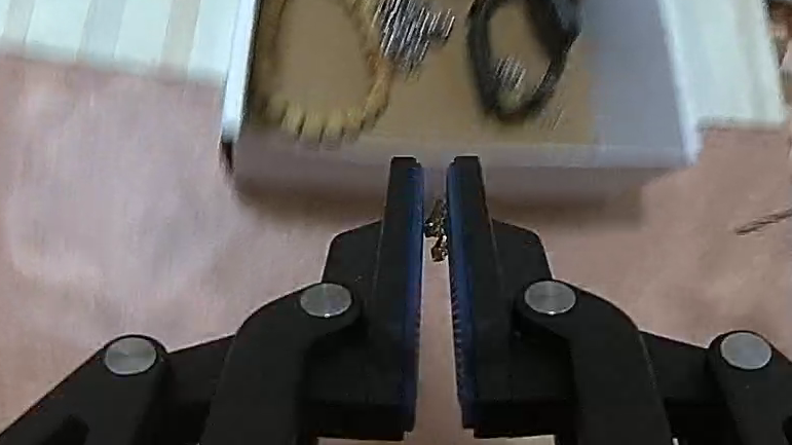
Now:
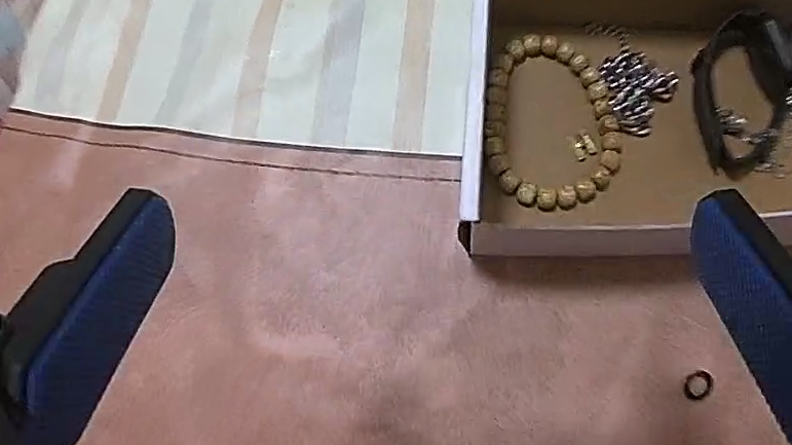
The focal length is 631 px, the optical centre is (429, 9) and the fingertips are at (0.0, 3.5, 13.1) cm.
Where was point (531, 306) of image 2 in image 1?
[293, 239]
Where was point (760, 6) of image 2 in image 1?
out of view
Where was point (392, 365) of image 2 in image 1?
[153, 294]
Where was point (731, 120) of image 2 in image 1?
[506, 69]
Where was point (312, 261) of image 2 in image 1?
[75, 178]
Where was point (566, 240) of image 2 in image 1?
[328, 172]
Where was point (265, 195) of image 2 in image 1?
[31, 105]
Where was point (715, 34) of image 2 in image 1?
out of view
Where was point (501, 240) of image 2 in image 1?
[263, 165]
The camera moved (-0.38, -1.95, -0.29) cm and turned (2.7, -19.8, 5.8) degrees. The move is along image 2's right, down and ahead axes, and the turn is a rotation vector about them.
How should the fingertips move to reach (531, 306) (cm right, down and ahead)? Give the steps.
In image 1: (293, 239)
Lens distortion: too large to triangulate
Depth ≈ 24.6 cm
Right of the camera ≈ 4.4 cm
Down from the camera ≈ 12.7 cm
From the fingertips = (right, down, depth) − fingertips = (4.4, 12.7, 24.6) − (0.0, 3.5, 13.1) = (4.4, 9.2, 11.5) cm
Between the fingers? no
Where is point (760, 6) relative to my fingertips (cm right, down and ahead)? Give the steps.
In image 1: out of view, so can't triangulate
Depth ≈ 28.5 cm
Right of the camera ≈ 16.6 cm
Down from the camera ≈ -0.1 cm
From the fingertips = (right, down, depth) − fingertips = (16.6, -0.1, 28.5) − (0.0, 3.5, 13.1) = (16.6, -3.6, 15.4) cm
Between the fingers? no
